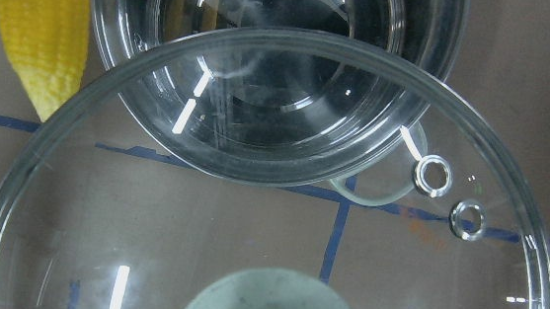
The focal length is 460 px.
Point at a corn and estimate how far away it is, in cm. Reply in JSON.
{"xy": [41, 15], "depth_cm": 31.4}
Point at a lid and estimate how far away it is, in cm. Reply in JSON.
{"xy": [106, 233], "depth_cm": 46.0}
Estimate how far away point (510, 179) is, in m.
0.19
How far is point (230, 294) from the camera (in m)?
0.16
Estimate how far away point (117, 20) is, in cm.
30.5
